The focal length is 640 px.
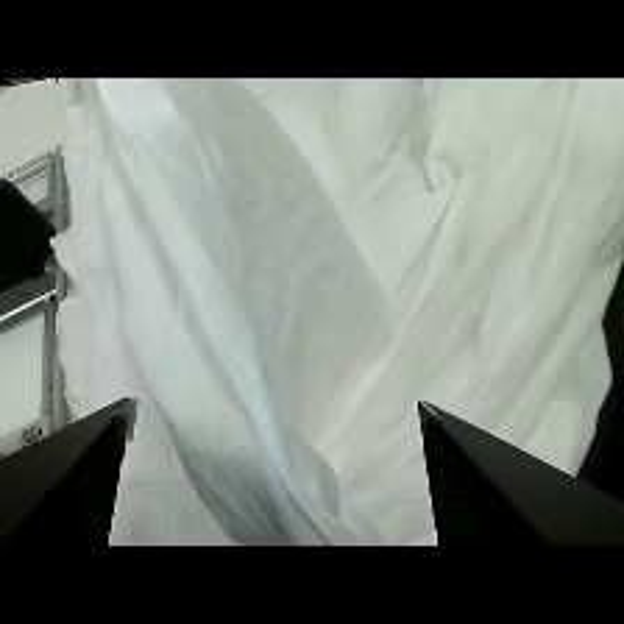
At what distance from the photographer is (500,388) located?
387 mm

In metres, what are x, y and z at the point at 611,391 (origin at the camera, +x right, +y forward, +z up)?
(0.202, 0.380, -0.027)

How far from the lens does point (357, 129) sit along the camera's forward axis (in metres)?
0.577

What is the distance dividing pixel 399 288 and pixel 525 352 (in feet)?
0.366

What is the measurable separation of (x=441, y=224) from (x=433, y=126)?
9.7 cm

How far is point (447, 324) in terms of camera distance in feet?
1.426

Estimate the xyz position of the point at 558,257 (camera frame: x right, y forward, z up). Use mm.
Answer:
(186, 414, 57)

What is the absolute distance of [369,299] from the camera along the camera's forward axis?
0.450 m

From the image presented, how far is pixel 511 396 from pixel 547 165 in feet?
0.568

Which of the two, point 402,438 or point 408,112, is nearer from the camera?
point 402,438

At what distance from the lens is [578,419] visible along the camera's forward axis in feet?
1.229

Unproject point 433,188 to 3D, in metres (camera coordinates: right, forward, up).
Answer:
(0.129, 0.507, 0.125)

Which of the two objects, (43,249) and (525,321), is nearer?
(525,321)

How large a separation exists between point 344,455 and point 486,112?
0.290 meters

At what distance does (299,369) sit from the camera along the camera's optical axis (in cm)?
41.3

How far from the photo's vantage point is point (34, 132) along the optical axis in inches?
37.68

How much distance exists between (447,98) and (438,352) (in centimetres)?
23.2

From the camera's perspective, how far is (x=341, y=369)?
430mm

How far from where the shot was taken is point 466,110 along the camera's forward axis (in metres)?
0.506

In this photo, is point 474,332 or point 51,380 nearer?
point 474,332

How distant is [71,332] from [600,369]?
384 millimetres
